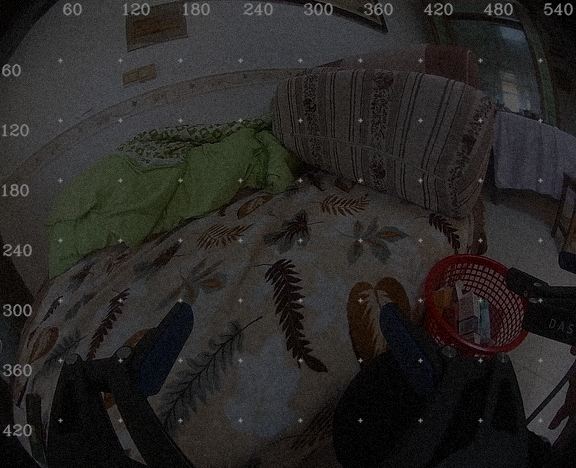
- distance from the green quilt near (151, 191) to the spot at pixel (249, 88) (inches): 31
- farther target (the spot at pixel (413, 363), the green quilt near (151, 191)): green quilt near (151, 191)
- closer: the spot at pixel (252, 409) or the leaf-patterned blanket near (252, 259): spot at pixel (252, 409)
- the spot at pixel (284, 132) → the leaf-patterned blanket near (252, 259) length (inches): 22
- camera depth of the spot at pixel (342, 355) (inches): 9
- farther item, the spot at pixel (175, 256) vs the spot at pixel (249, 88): spot at pixel (249, 88)
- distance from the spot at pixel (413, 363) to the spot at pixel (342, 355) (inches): 8
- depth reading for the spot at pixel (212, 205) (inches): 28
